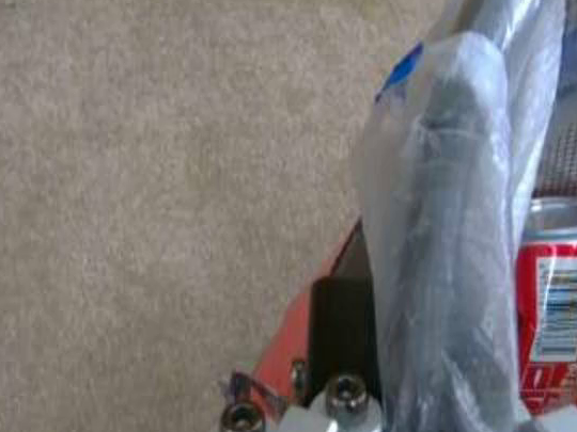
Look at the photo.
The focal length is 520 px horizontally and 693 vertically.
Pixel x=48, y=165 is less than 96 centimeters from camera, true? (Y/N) Y
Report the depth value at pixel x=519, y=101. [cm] 11.6 centimeters
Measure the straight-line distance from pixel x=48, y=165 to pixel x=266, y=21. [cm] 26.7 centimeters
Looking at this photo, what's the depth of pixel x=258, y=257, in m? 0.465 meters
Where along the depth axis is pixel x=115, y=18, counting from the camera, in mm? 566 millimeters
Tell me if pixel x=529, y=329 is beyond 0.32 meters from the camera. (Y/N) N
